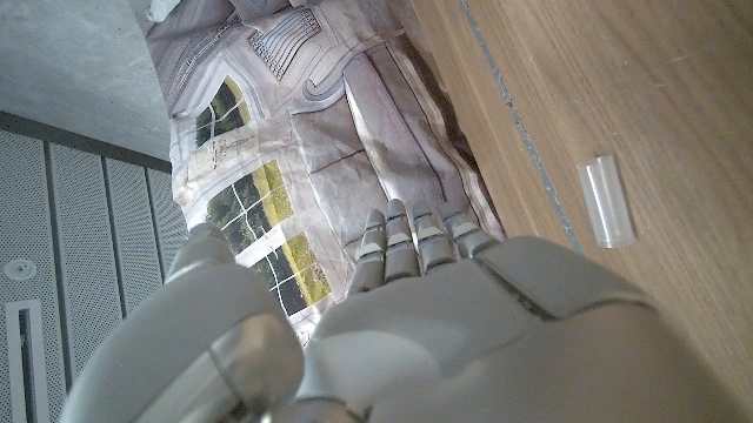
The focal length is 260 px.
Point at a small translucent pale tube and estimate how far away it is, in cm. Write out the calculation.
Position in the image: (606, 201)
Edges: (594, 159), (618, 247)
Apparent span = sqrt((618 - 594)^2 + (247 - 159)^2) = 91 px
True span: about 6.6 cm
Depth = focal length * true span / apparent span = 260 * 6.6 / 91 = 18.9 cm
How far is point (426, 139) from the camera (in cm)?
59.2
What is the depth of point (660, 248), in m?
0.177
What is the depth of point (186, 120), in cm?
83.7
